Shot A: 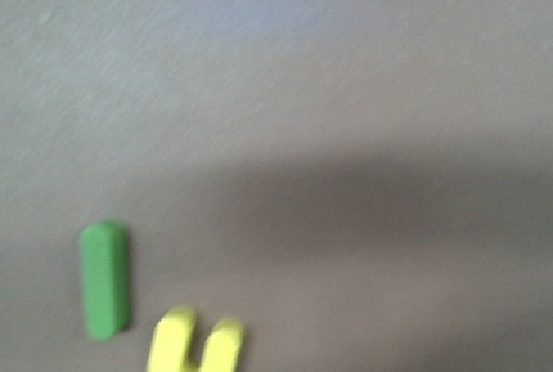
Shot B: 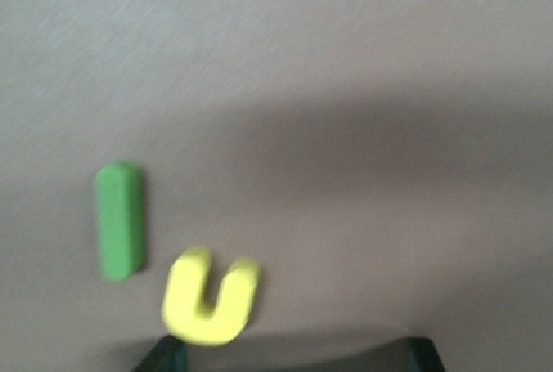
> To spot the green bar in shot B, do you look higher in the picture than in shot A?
Yes.
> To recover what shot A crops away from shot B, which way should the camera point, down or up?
Down.
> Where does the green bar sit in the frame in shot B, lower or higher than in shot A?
Higher.
